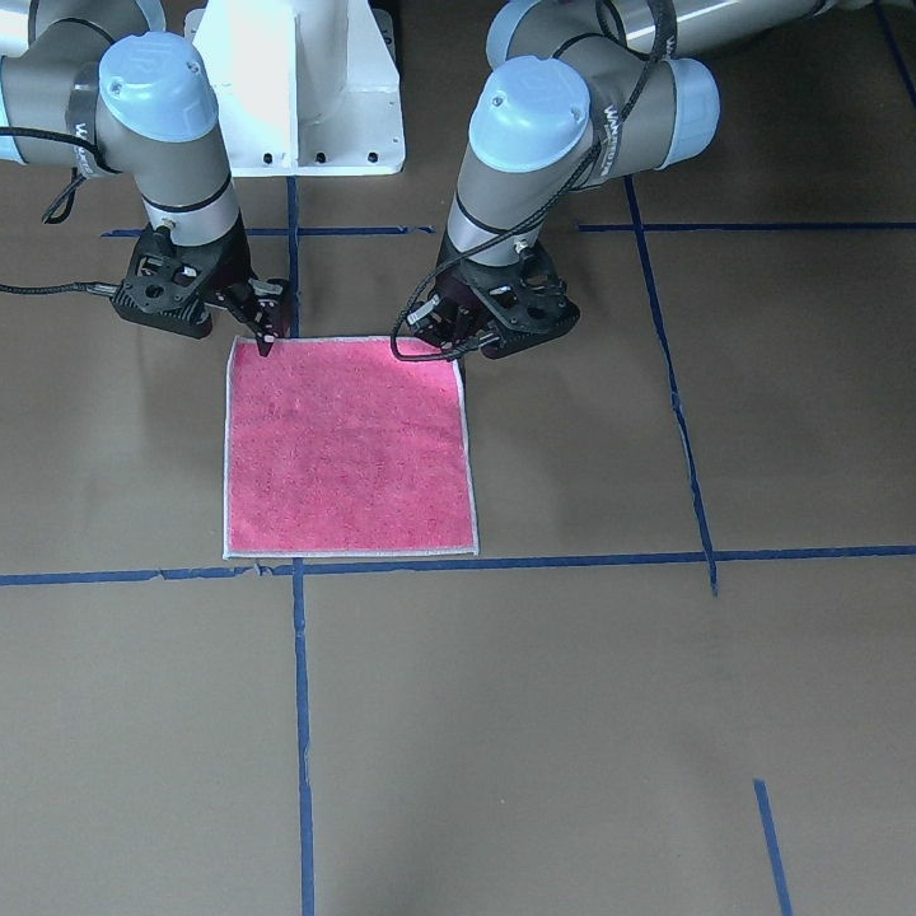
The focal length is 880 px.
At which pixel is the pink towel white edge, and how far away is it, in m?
(337, 447), 0.893 m
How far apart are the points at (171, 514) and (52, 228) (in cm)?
36.8
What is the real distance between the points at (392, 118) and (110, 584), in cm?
64.2
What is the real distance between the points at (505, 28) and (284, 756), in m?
0.655
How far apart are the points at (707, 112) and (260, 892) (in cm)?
70.6
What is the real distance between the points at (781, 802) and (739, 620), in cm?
16.2
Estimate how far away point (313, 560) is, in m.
0.836
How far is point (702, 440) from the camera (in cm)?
91.2
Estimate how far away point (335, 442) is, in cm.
89.6
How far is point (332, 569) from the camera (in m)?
0.835
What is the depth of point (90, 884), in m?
0.721
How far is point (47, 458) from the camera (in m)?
0.873
